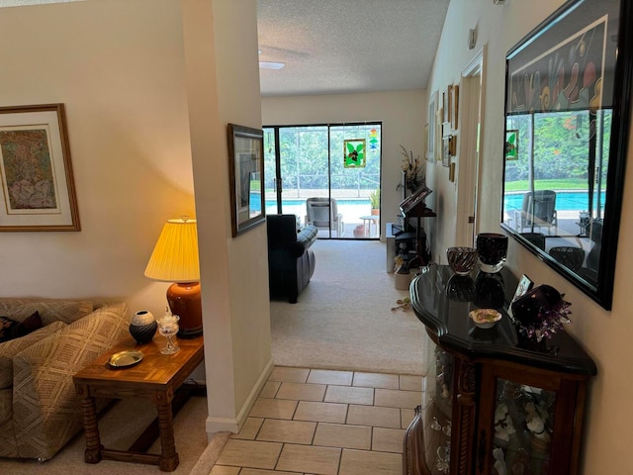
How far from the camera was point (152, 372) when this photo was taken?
2270 mm

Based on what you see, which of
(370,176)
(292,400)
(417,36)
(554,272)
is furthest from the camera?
(370,176)

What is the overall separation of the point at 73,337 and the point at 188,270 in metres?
0.73

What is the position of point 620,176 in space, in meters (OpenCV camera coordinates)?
(0.71, -0.14, 1.04)

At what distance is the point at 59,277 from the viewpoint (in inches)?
119

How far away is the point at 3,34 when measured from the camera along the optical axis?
108 inches

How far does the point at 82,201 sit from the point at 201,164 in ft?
4.05

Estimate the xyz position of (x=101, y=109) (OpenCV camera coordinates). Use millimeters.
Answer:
(-1327, -790, 2732)

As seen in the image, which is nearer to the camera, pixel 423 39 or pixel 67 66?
pixel 67 66

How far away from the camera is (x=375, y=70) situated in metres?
6.12

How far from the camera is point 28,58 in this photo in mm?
2762

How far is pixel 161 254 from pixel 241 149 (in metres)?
0.77

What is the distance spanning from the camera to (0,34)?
2.75 metres

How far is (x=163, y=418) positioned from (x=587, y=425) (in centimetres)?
186

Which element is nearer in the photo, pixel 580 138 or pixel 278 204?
pixel 580 138

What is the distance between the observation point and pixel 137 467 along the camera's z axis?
2.31 metres

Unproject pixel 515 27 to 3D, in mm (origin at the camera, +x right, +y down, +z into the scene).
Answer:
(909, -959, 2021)

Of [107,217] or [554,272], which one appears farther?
[107,217]

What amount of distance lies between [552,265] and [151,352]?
2.07 m

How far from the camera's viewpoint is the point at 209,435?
7.89 ft

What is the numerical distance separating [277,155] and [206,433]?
19.2ft

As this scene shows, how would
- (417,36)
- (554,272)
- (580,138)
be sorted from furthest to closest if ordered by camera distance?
(417,36)
(554,272)
(580,138)

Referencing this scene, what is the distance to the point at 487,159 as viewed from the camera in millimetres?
2588
